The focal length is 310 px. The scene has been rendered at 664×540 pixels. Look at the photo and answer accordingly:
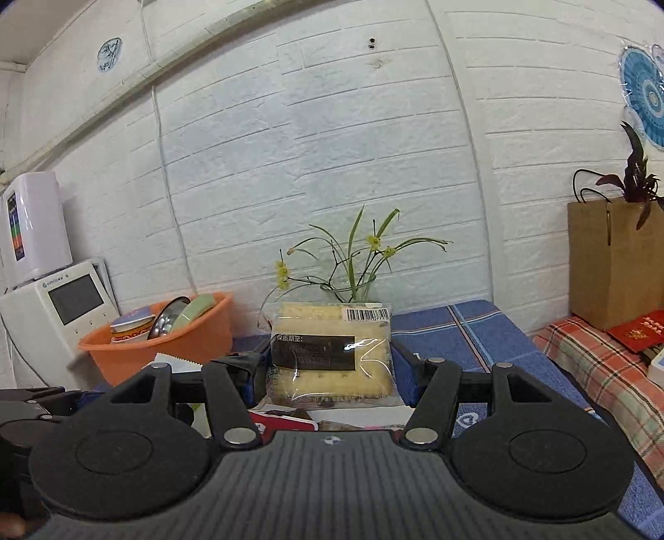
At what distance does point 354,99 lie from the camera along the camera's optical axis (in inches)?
21.29

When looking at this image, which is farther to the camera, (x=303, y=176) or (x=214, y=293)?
(x=214, y=293)

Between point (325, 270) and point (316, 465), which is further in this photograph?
point (325, 270)

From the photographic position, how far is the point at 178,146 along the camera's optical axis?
600mm

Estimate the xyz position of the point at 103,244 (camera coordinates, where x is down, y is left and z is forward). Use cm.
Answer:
(-7.2, 64.0, 68.6)

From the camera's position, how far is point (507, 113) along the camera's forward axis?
0.502 meters

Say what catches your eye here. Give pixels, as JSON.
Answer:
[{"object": "white appliance", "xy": [62, 316]}, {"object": "clear-wrapped yellow biscuit pack", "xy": [332, 353]}, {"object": "brown paper bag", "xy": [614, 262]}]

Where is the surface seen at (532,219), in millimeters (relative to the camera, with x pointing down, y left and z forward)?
(-108, -415, 549)

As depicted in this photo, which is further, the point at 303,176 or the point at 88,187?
the point at 88,187

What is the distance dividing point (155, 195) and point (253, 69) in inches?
14.42

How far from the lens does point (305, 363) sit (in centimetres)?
12.7

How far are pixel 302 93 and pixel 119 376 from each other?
0.658 meters

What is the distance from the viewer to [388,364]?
12.7cm

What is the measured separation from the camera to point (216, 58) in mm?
540

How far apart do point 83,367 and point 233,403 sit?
816mm

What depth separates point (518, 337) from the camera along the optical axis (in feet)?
1.372

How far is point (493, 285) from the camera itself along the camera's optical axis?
0.588 metres

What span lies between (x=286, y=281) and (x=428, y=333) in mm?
267
